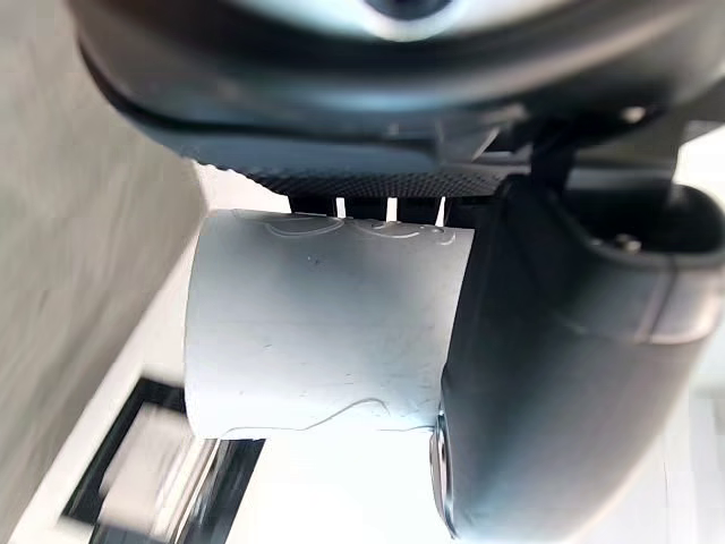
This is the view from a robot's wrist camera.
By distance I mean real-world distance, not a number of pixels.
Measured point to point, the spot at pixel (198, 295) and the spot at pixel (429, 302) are 6 cm apart.
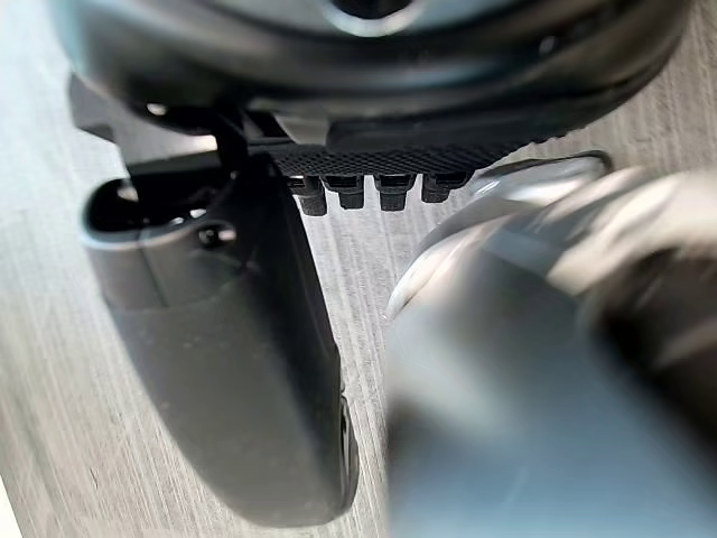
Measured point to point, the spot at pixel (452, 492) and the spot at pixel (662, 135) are 64 cm apart.
